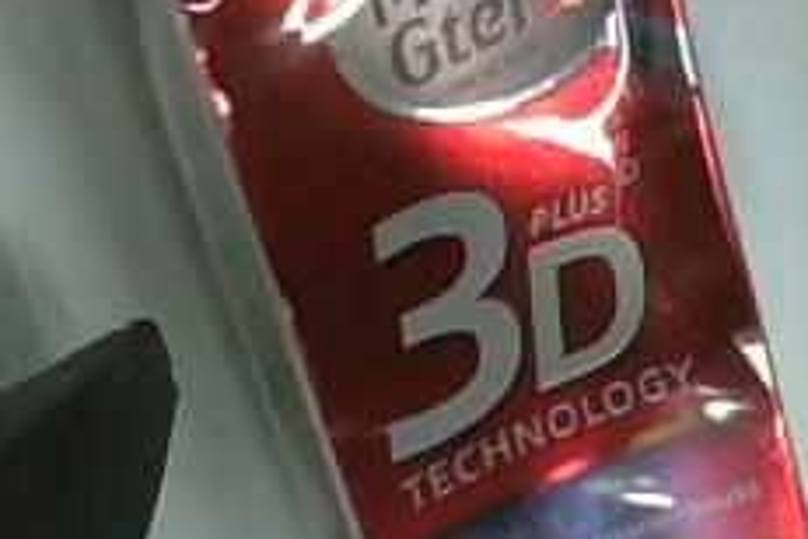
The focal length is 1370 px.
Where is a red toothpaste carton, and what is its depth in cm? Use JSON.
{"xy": [424, 43], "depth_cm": 15.2}
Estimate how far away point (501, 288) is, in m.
0.159
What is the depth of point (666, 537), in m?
0.171
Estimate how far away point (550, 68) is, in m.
0.157
